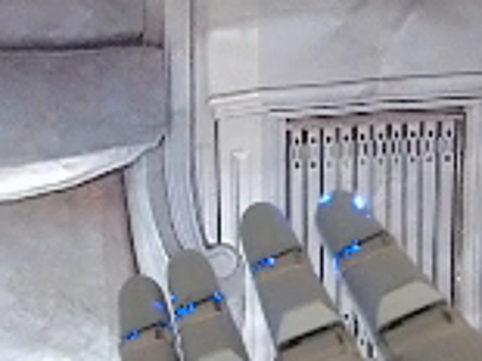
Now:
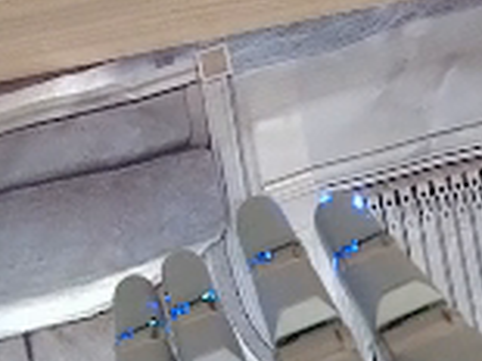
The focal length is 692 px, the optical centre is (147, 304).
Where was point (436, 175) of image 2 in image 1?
[378, 121]
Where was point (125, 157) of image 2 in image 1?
[73, 39]
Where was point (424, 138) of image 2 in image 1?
[374, 80]
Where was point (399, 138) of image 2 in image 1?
[350, 75]
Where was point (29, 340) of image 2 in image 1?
out of view
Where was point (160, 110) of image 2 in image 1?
out of view
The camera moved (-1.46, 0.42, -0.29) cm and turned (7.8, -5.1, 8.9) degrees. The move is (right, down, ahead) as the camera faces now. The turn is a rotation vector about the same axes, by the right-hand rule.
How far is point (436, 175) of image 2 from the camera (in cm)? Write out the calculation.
Match in image 1: (378, 121)
Lens distortion: small, but non-square pixels can throw off triangulation
Depth ≈ 55.0 cm
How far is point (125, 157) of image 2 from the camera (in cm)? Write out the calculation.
Match in image 1: (73, 39)
Lens distortion: small, but non-square pixels can throw off triangulation
Depth ≈ 62.3 cm
